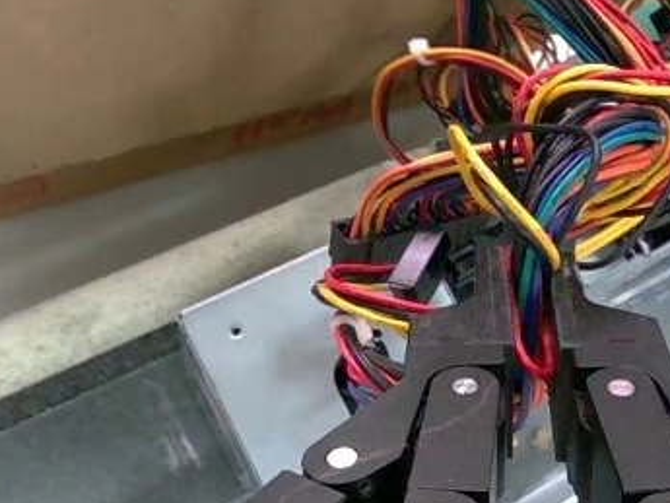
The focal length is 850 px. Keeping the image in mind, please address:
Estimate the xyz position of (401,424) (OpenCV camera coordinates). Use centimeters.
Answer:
(0.9, 2.2, 10.7)

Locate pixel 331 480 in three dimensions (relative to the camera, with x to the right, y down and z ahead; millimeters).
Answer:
(0, 26, 97)

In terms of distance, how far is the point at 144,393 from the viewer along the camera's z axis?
1.327 ft

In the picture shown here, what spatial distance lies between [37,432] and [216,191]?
178 mm

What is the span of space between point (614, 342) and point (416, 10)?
26.9cm

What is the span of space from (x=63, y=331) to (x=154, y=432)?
0.088m

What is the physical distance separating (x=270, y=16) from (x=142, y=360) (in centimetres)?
16.8

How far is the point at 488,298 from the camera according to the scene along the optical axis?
139 millimetres

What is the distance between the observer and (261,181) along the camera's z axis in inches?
20.45

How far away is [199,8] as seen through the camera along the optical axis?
0.315 metres

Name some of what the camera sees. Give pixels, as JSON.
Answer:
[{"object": "box", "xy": [265, 358]}, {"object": "wires", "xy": [552, 146]}]

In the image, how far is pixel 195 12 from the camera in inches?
12.40

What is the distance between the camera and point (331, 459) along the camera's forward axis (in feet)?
0.332

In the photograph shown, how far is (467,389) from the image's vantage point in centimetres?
11.2

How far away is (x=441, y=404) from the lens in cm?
10.8
